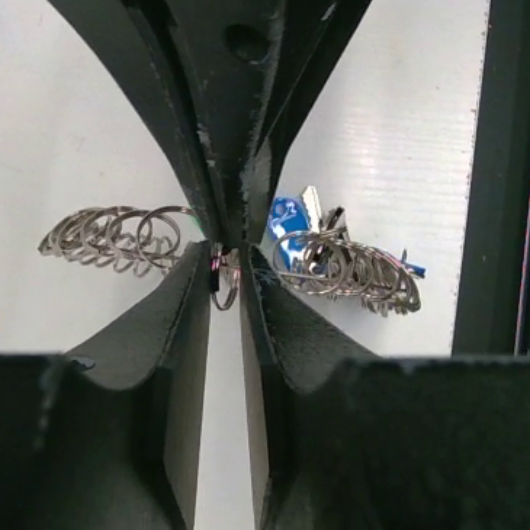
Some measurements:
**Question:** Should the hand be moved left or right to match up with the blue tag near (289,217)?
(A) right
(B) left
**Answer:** (A)

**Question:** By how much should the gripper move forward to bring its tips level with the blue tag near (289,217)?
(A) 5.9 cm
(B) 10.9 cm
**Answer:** (B)

